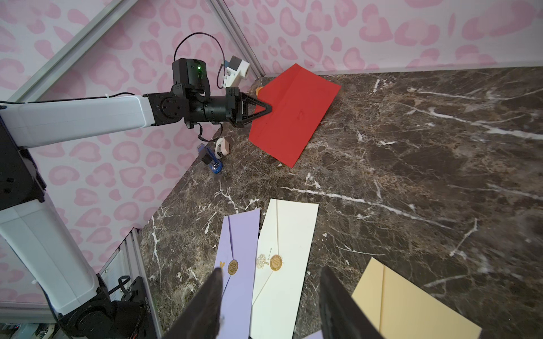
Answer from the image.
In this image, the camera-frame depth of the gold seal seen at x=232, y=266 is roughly 0.38 m.
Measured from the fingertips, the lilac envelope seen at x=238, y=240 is 0.33 m away.
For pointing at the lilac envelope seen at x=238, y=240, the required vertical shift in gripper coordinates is down.
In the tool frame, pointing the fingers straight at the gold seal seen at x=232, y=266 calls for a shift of 0.08 m to the left and 0.25 m down.
